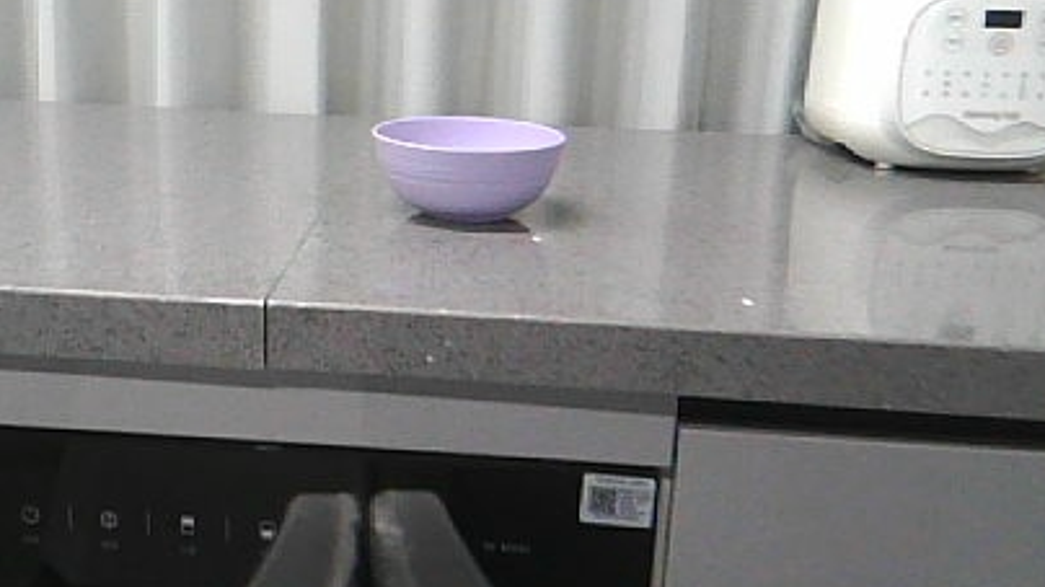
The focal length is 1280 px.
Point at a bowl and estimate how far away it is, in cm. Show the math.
Position in the image: (459, 166)
Opposite edges: (384, 170), (554, 170)
Size in the image = 554 − 384 = 170 px
Actual size ≈ 11.4 cm
Distance = focal length × actual size / size in the image = 1280 × 11.4 / 170 = 85.8 cm
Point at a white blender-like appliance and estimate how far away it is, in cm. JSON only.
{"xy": [953, 37], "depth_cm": 102.1}
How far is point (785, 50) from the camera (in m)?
1.254
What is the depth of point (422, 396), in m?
0.707
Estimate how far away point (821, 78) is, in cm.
114.6
